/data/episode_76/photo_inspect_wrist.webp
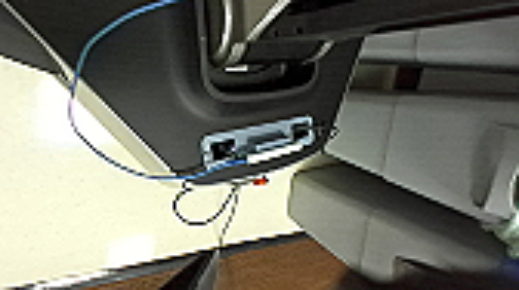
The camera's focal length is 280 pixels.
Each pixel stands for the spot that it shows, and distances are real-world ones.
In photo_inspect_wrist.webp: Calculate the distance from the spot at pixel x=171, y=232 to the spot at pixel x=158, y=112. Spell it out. Fifty-five centimetres.
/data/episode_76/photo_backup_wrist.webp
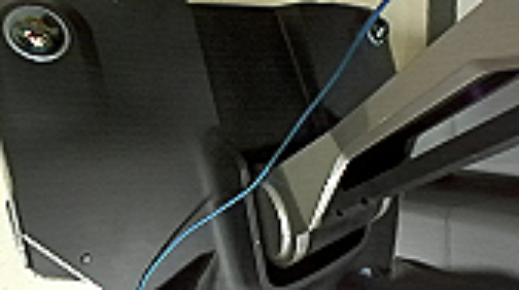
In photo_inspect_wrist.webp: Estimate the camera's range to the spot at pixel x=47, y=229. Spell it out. Sixty-five centimetres.
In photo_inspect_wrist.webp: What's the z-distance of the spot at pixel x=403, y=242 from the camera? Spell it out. Sixty-eight centimetres.
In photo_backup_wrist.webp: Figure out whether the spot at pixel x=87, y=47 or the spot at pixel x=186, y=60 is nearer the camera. The spot at pixel x=87, y=47.
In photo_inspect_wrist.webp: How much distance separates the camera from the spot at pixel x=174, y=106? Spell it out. Thirty-seven centimetres.
